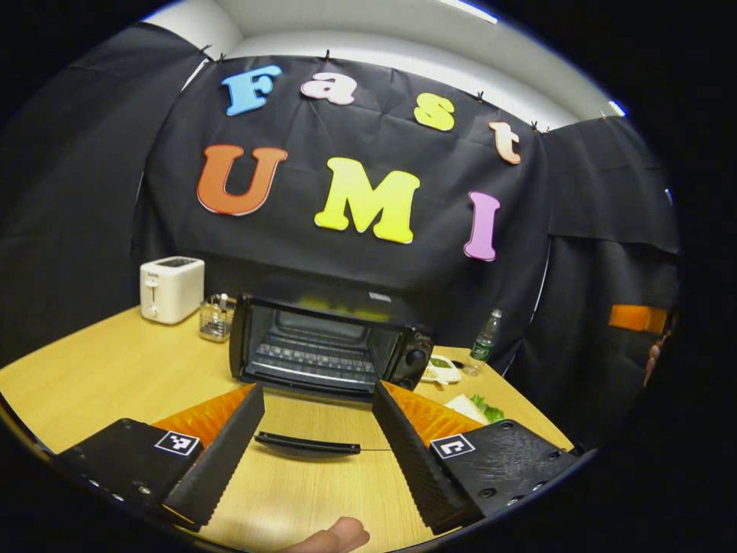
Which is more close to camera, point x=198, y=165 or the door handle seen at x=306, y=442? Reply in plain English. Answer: That's the door handle seen at x=306, y=442.
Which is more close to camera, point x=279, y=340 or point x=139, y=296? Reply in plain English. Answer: That's point x=279, y=340.
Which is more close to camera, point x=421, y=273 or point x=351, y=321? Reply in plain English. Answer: That's point x=351, y=321.
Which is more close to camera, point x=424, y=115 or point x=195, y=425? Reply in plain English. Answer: That's point x=195, y=425.
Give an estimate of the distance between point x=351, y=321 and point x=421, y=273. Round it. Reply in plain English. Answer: About 51 centimetres, straight-line.
